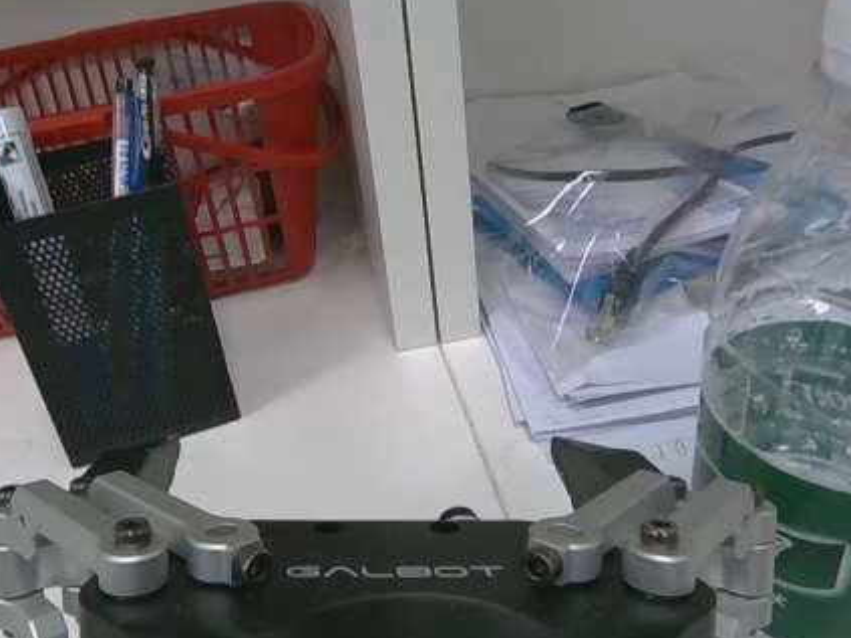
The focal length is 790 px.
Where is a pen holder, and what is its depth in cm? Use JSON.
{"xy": [111, 314], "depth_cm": 29.4}
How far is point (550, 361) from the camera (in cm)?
31.1
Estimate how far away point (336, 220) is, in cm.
47.2
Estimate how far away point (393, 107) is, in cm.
29.8
